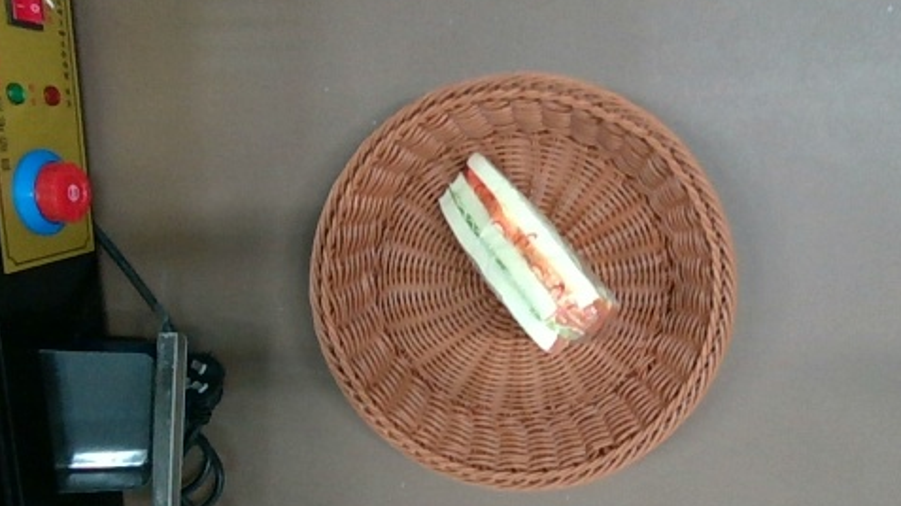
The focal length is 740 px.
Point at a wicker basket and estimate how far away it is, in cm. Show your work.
Pixel: (425, 350)
Edges: (312, 281), (735, 281)
Size in the image = 735 - 312 = 423 px
Actual size ≈ 28.9 cm
Distance = focal length * actual size / size in the image = 740 * 28.9 / 423 = 50.6 cm
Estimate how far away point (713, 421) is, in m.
0.571
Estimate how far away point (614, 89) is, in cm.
52.3
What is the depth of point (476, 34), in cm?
52.1
